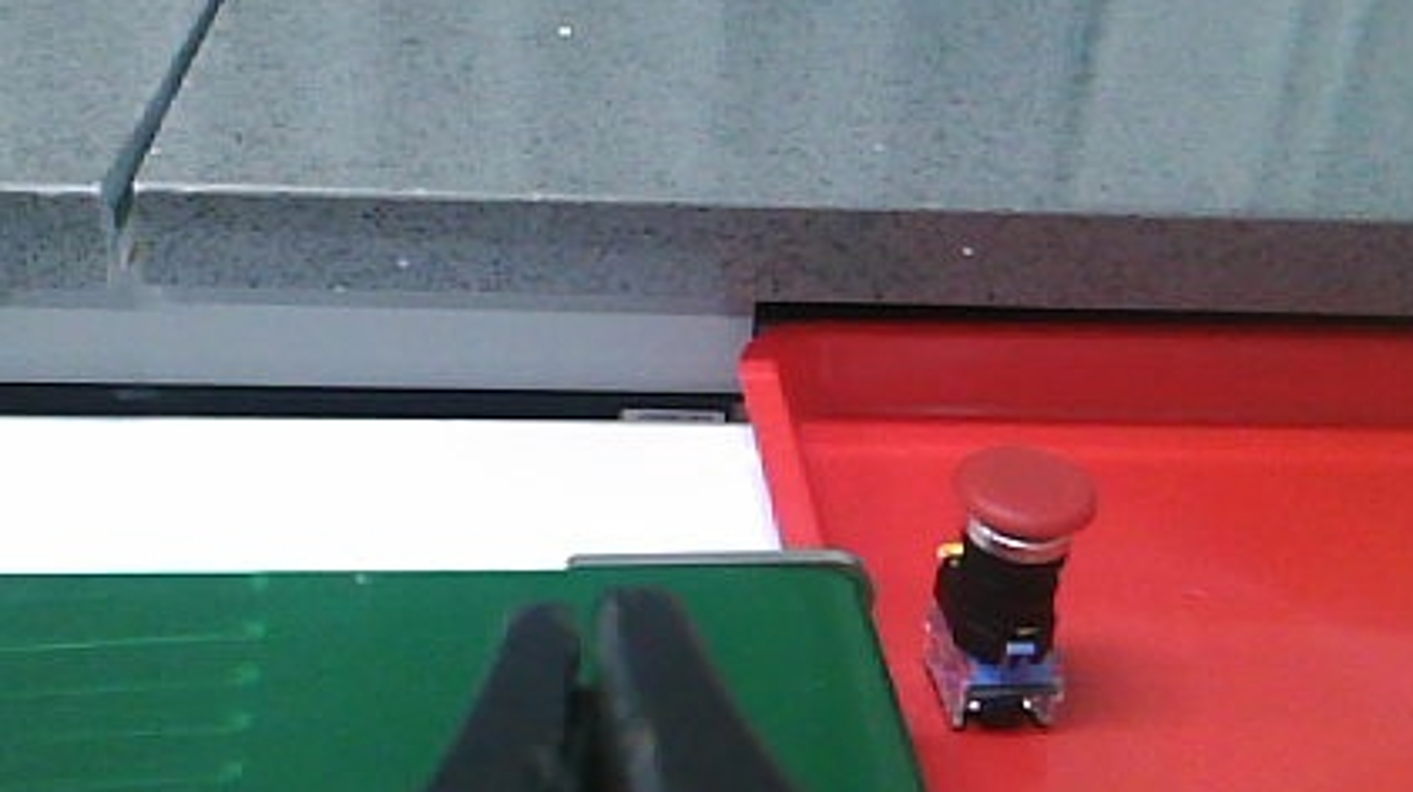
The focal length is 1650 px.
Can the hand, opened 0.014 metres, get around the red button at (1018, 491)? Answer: No.
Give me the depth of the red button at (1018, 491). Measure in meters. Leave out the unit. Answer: 0.454
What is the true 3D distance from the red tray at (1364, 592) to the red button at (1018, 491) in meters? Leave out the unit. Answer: 0.164
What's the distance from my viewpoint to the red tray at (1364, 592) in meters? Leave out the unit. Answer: 0.539
